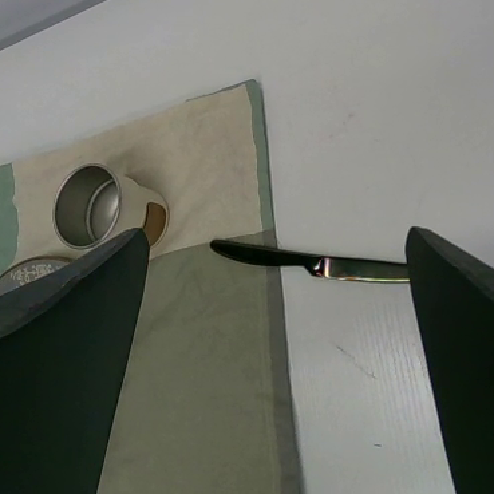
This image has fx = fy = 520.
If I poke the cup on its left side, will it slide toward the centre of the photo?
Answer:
Yes
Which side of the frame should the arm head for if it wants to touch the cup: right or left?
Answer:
Left
